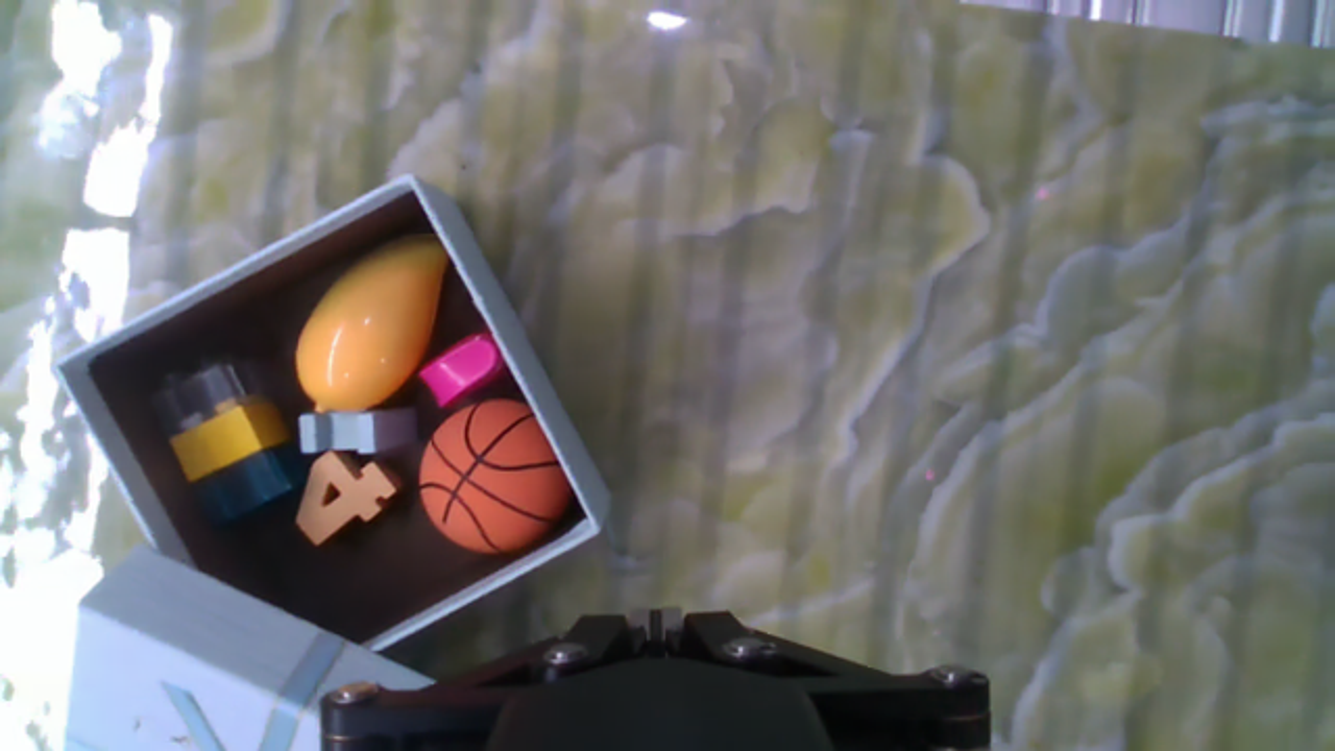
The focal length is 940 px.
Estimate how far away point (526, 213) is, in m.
0.404
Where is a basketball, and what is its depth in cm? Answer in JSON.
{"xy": [493, 476], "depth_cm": 34.8}
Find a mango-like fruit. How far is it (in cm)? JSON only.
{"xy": [363, 341], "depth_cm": 37.1}
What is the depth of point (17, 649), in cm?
40.9
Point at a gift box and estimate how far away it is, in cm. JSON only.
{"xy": [188, 386], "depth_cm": 37.4}
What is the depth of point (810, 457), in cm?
41.3
